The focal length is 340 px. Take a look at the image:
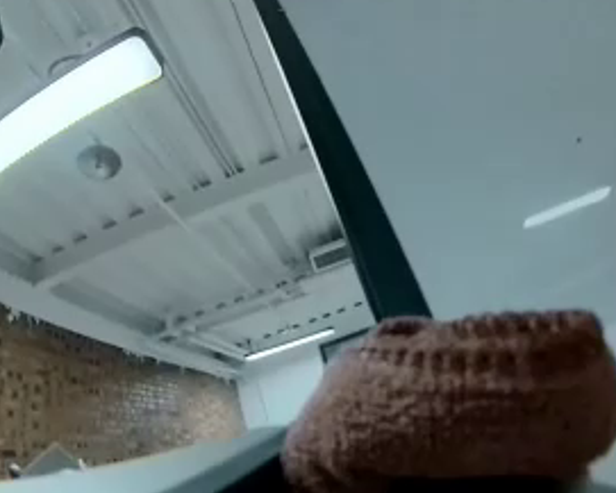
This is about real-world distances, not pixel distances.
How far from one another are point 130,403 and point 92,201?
179.0 centimetres

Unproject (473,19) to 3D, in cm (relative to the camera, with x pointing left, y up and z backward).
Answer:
(-11.3, 16.0, -19.8)

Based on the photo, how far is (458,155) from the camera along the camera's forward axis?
0.475 ft

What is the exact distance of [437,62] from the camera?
17.9 cm

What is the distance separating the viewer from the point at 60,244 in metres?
2.164

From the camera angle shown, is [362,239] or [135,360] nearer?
[362,239]

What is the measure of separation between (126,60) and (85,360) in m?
2.336

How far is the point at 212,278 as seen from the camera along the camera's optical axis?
9.843 feet

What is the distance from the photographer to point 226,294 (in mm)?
3308

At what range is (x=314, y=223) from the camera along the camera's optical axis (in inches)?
110.96

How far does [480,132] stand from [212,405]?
4542mm

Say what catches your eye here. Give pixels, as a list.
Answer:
- cloth (453,403)

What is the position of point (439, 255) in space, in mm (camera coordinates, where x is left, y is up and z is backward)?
(-50, -3, -125)

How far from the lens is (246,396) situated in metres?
4.452

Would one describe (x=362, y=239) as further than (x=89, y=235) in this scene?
No

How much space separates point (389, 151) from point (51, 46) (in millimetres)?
1712

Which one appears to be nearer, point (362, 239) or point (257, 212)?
point (362, 239)

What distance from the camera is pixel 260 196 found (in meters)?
2.098
